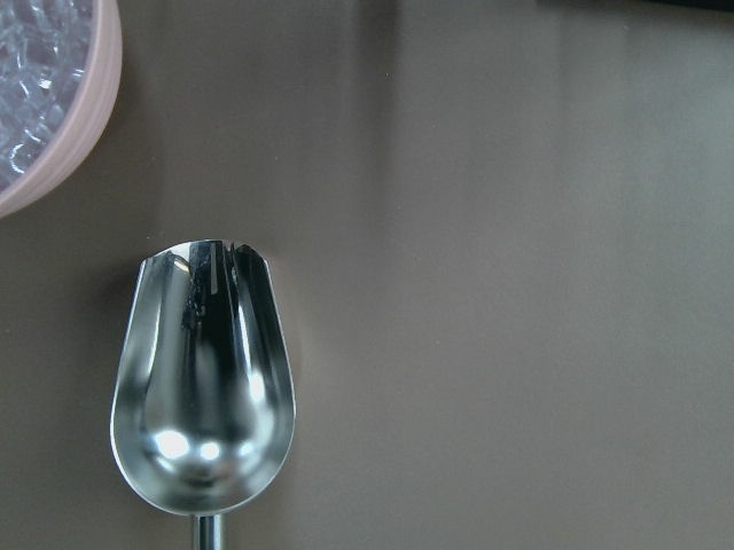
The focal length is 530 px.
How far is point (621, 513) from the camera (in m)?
0.340
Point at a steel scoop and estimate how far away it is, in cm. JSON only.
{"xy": [201, 390], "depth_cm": 29.7}
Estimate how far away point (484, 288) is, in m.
0.328
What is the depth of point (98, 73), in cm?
22.7
